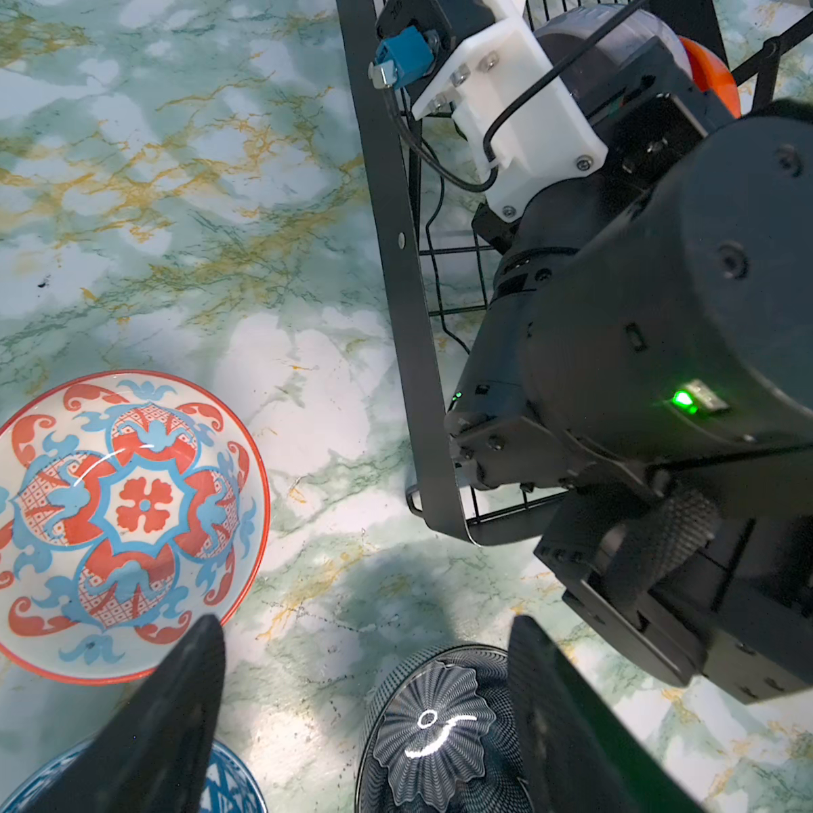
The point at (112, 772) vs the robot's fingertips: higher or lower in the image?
Lower
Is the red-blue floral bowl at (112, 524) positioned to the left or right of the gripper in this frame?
Left
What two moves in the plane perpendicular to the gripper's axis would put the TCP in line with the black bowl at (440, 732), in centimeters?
Right by 4.9 centimeters / down by 20.6 centimeters
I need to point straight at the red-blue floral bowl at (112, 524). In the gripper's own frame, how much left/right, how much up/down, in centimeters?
Left by 12.9 centimeters / down by 8.2 centimeters
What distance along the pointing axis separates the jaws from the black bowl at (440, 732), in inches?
3.6 inches
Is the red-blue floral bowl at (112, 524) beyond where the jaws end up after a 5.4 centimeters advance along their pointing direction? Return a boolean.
True
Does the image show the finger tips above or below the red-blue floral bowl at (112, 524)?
Below
